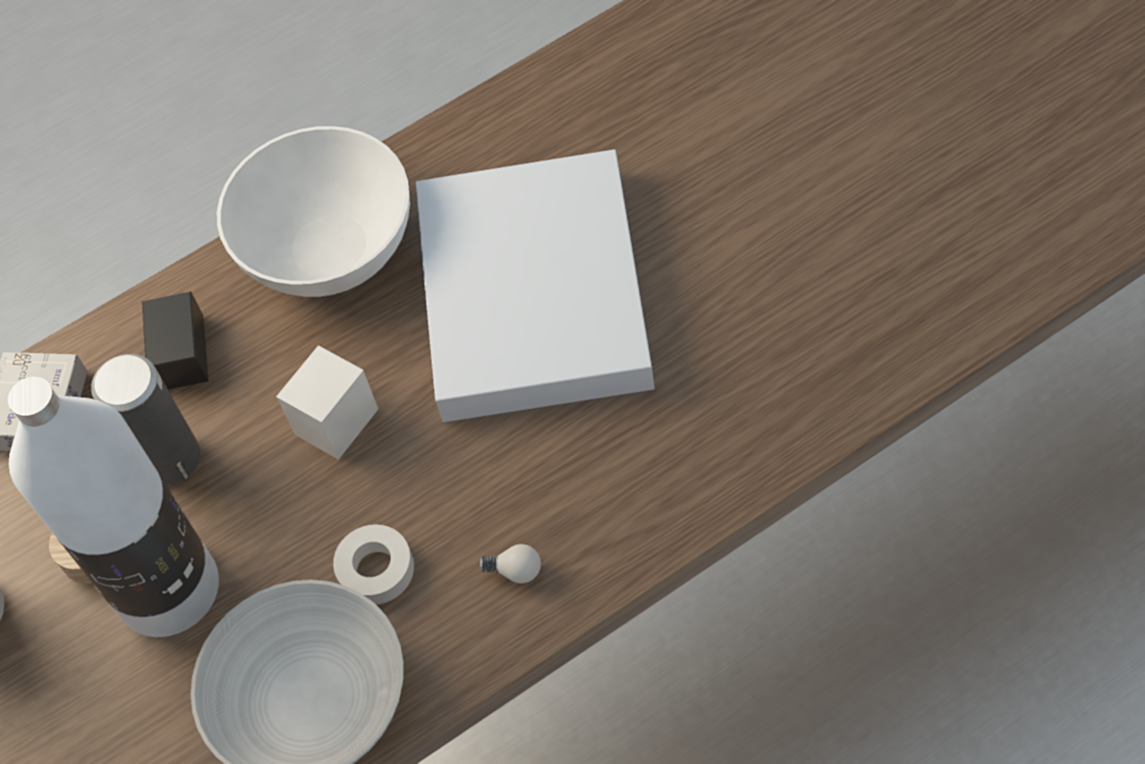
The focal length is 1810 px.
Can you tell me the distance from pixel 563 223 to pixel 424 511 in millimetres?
286

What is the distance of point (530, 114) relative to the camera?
5.597ft

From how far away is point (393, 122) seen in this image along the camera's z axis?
2.564 meters

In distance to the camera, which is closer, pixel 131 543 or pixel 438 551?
pixel 131 543

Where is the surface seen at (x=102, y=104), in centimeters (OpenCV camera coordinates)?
(-68.5, -40.5, 263.9)

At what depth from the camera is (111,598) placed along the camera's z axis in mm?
1413

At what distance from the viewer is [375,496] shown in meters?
1.513

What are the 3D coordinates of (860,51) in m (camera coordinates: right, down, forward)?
(0.270, -0.310, 1.702)

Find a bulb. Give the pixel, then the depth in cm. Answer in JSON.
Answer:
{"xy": [513, 564], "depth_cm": 143.5}

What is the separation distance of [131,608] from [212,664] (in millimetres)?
78

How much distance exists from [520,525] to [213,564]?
25.2 centimetres

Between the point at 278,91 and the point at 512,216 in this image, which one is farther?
the point at 278,91

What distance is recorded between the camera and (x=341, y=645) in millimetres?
1438

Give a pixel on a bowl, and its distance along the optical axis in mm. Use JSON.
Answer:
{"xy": [315, 210], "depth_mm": 1666}

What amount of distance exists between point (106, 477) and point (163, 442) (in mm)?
211

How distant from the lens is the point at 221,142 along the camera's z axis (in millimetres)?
2578

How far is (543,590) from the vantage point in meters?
1.452

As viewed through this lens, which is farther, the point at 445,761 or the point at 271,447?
the point at 445,761

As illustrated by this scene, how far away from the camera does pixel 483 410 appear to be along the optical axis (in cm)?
153.2
